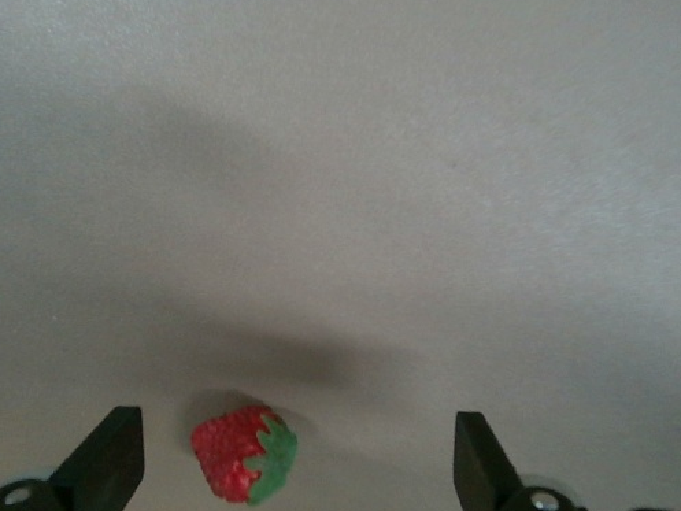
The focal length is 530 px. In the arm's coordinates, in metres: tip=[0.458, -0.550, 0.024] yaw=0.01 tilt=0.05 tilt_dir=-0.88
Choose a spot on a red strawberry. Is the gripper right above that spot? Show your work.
Red strawberry: at (244, 447)
Going straight down, the gripper lands at: (302, 401)
Gap right in the image ≈ -0.019 m
Gap up in the image ≈ -0.007 m
Image right, in the arm's axes = (cos(yaw), sin(yaw)) = (cos(0.01), sin(0.01)) = (1.000, 0.010)
Image up, in the arm's axes = (-sin(yaw), cos(yaw)) = (-0.010, 1.000)
Move = gap right · image right + gap up · image up = -0.019 · (1.000, 0.010) + (-0.007) · (-0.010, 1.000) = (-0.019, -0.007) m
Target = tip + move = (0.458, -0.550) + (-0.019, -0.007) = (0.439, -0.557) m
Length of the move = √((-0.019)² + (-0.007)²) = 0.02025 m
Lined up (within 0.02 m)? 0.02025 ≥ 0.02, so no
